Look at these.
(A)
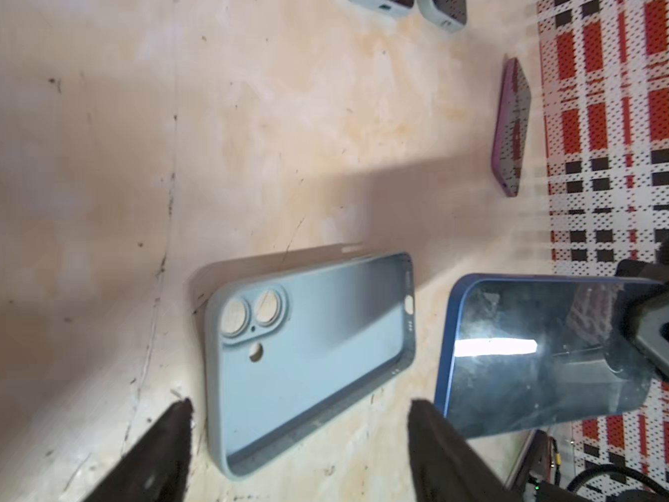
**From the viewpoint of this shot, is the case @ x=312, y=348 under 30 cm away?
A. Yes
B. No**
A

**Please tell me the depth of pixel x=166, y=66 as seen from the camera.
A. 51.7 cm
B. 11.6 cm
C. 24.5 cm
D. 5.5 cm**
B

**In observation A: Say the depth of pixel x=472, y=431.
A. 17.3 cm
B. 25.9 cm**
A

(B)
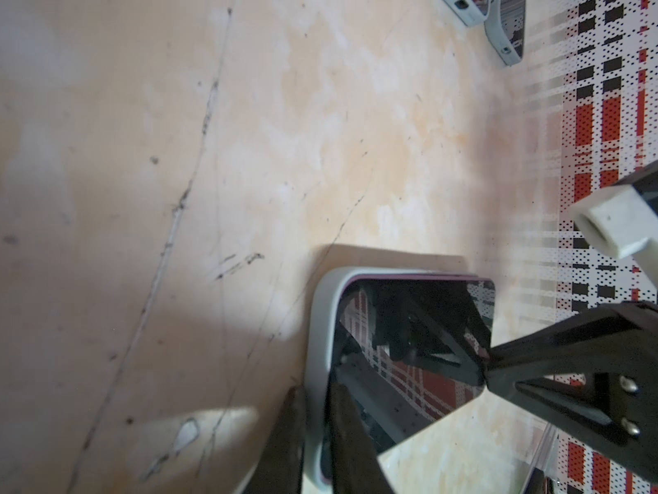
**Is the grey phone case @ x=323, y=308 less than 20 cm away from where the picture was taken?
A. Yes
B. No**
A

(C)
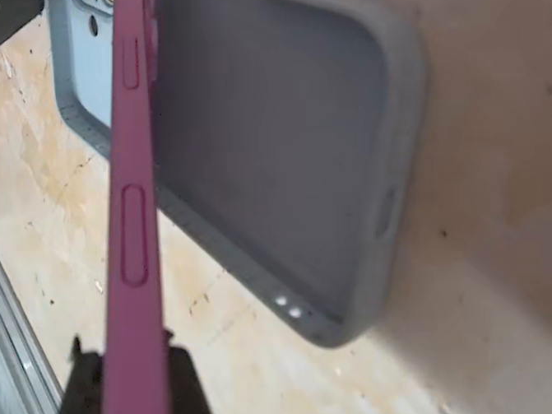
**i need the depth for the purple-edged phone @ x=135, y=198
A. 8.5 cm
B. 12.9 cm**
A

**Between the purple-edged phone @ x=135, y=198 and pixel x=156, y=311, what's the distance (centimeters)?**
1.8 cm.

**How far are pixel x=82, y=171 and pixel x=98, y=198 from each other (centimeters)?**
1.6 cm.

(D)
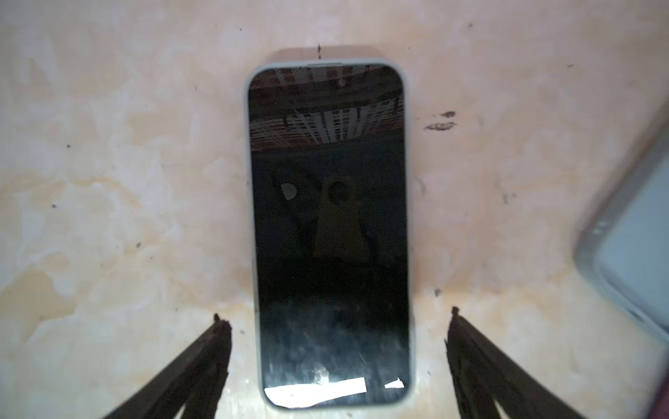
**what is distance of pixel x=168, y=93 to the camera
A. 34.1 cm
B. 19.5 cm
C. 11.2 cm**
C

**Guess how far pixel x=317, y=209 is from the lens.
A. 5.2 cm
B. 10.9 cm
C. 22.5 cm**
B

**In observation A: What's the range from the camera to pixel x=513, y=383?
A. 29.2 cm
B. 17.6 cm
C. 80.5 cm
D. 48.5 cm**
B

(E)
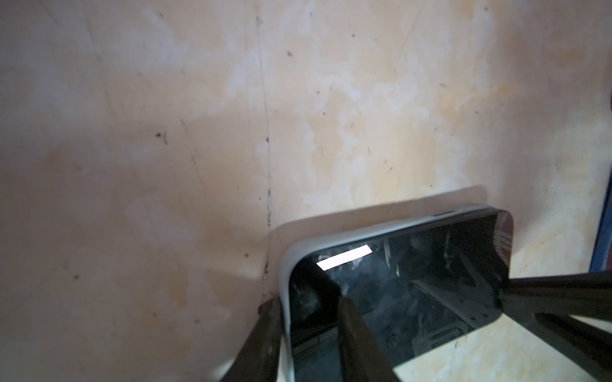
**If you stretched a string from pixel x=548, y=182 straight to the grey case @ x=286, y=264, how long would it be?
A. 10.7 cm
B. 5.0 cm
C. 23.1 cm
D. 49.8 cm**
C

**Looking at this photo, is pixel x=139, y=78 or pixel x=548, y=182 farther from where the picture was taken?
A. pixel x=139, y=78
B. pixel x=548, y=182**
B

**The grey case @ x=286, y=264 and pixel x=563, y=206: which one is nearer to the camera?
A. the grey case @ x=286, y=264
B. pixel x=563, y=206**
A

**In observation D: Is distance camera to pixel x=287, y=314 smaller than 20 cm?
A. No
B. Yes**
B

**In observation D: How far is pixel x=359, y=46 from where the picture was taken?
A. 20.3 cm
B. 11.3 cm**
B

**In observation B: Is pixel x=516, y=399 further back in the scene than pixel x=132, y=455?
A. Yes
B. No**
A

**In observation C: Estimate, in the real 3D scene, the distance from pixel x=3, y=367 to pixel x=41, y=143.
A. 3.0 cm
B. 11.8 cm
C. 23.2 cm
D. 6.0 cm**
C

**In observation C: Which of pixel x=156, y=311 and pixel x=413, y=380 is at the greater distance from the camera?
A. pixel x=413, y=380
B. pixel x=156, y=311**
A

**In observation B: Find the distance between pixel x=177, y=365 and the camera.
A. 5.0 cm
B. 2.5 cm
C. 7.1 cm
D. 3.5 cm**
C

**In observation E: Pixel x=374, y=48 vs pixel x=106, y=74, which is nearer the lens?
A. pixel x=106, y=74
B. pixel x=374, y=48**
A

